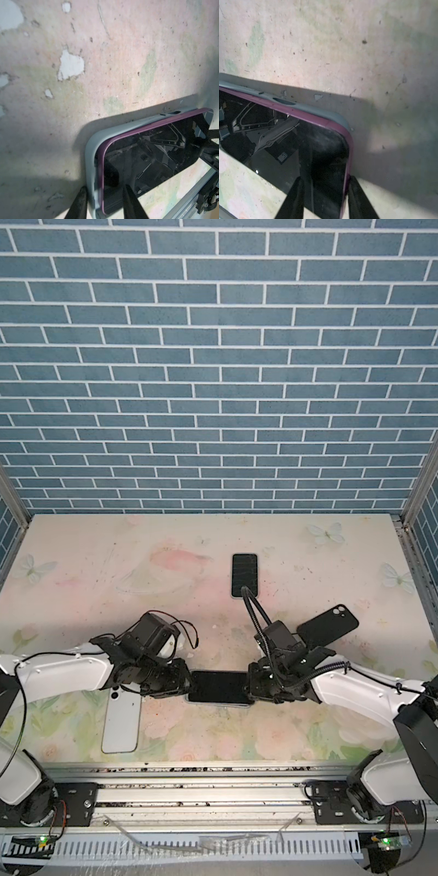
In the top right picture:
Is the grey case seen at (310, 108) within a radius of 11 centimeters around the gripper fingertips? yes
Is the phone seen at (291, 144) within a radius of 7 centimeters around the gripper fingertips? yes
